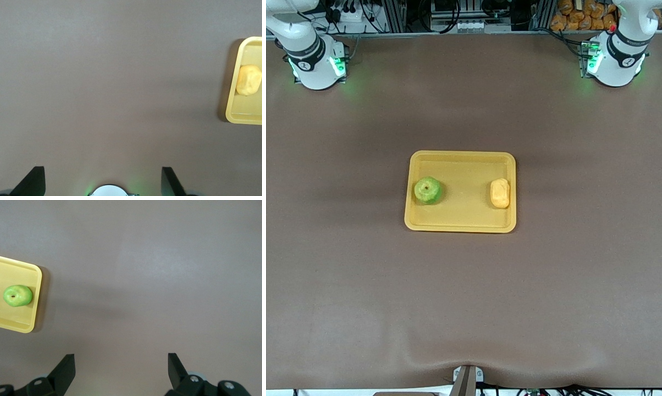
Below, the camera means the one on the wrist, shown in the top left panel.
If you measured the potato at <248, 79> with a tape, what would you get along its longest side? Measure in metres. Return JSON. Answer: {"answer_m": 0.089}
